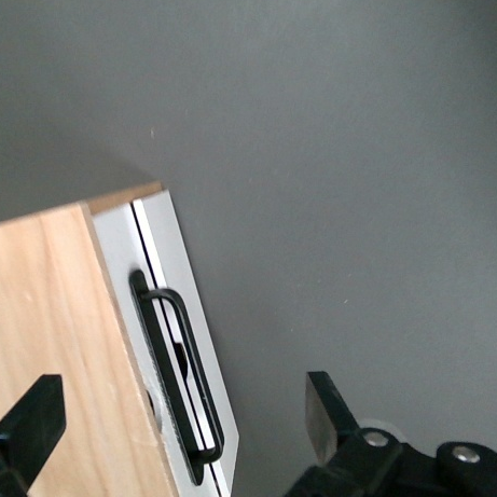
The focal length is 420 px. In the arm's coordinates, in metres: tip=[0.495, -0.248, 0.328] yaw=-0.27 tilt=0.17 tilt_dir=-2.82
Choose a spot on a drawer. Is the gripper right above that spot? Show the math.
Drawer: pixel (138, 233)
Going straight down, the gripper lands at: (245, 243)
Offset right in the picture ≈ -0.088 m
Offset up in the picture ≈ 0.031 m
Picture right, in the arm's axes = (cos(yaw), sin(yaw)) = (cos(-0.27), sin(-0.27)) = (0.964, -0.267)
Picture up, in the arm's axes = (-sin(yaw), cos(yaw)) = (0.267, 0.964)
Move = offset right · picture right + offset up · picture up = -0.088 · (0.964, -0.267) + 0.031 · (0.267, 0.964) = (-0.077, 0.053) m
Target = tip + move = (0.495, -0.248) + (-0.077, 0.053) = (0.418, -0.195) m
Length of the move = √((-0.077)² + 0.053²) = 0.093 m
Lined up (within 0.02 m)? 0.093 ≥ 0.02, so no
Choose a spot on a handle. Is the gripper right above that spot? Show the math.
Handle: pixel (198, 456)
Going straight down, the gripper lands at: (245, 243)
Offset right in the picture ≈ -0.031 m
Offset up in the picture ≈ -0.166 m
Picture right, in the arm's axes = (cos(yaw), sin(yaw)) = (cos(-0.27), sin(-0.27)) = (0.964, -0.267)
Picture up, in the arm's axes = (-sin(yaw), cos(yaw)) = (0.267, 0.964)
Move = offset right · picture right + offset up · picture up = -0.031 · (0.964, -0.267) + (-0.166) · (0.267, 0.964) = (-0.074, -0.152) m
Target = tip + move = (0.495, -0.248) + (-0.074, -0.152) = (0.421, -0.400) m
Length of the move = √((-0.074)² + (-0.152)²) = 0.169 m
Lined up (within 0.02 m)? 0.169 ≥ 0.02, so no
